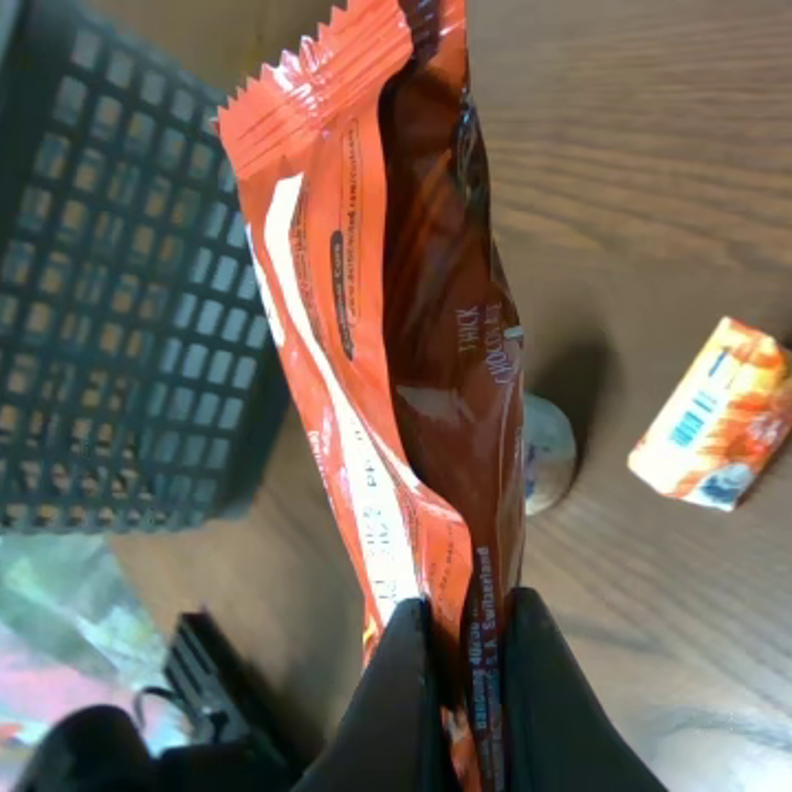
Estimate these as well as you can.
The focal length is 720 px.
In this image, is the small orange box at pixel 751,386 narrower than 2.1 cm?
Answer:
No.
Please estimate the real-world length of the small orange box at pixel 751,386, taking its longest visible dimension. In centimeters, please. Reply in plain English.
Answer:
I'd say 7.0 cm.
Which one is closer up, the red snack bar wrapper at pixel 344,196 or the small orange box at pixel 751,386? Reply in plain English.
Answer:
Closer: the red snack bar wrapper
